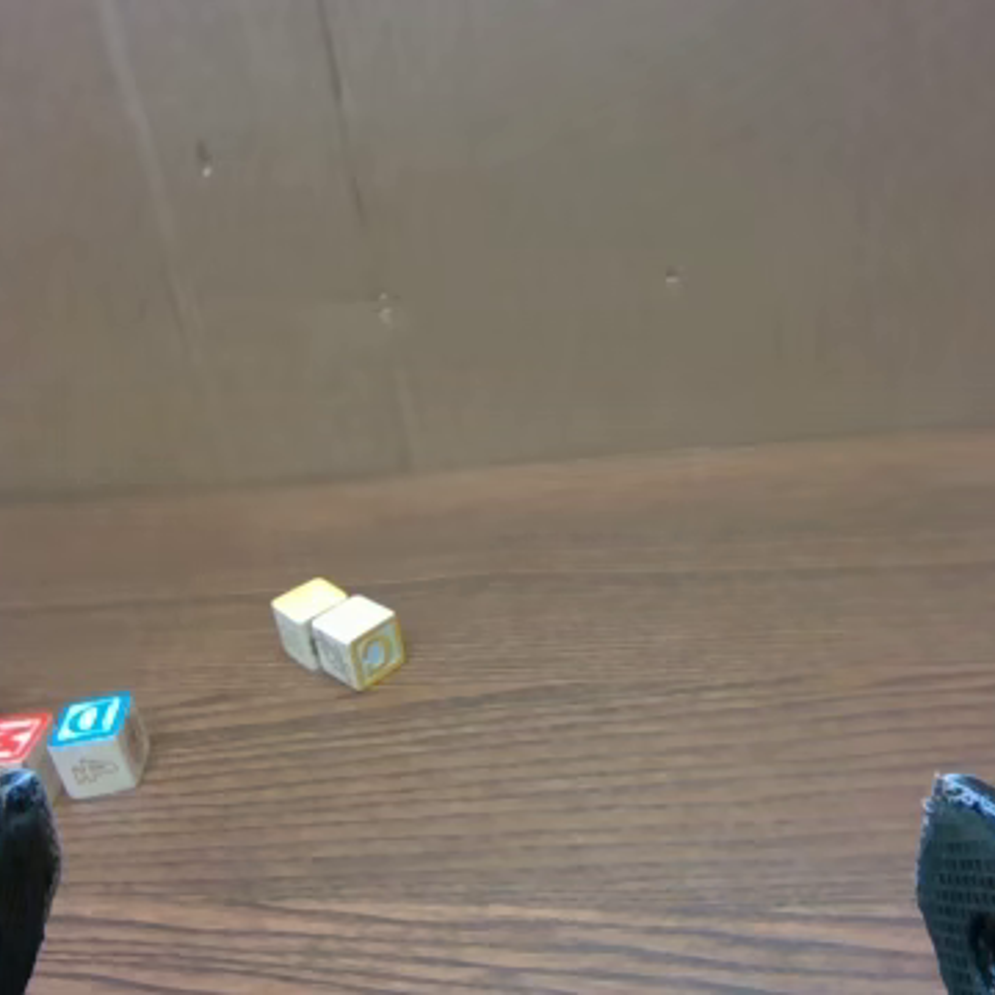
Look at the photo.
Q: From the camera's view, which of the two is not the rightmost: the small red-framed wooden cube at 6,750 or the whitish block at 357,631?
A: The small red-framed wooden cube
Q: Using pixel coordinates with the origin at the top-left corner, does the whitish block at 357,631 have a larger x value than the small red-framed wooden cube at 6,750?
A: Yes
